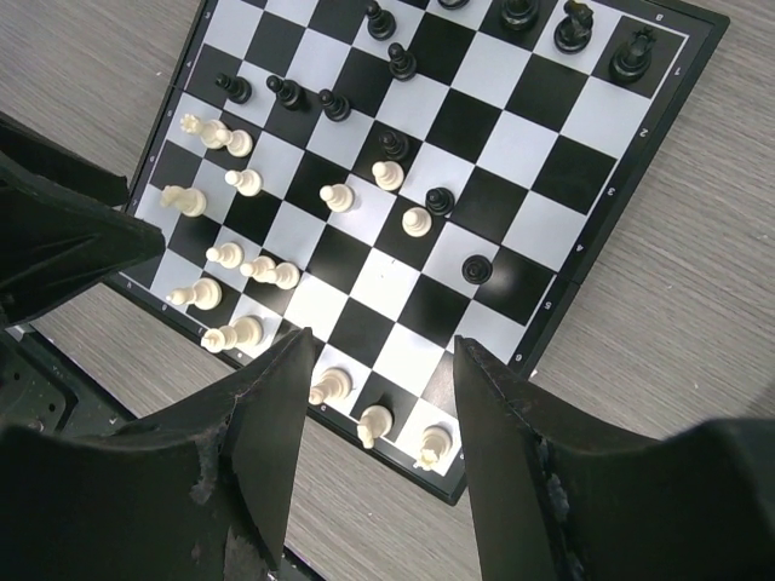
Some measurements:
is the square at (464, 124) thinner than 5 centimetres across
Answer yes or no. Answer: yes
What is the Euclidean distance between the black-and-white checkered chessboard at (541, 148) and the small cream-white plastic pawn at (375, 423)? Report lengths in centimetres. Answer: 16.8 centimetres
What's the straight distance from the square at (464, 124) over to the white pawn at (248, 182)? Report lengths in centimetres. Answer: 12.7 centimetres
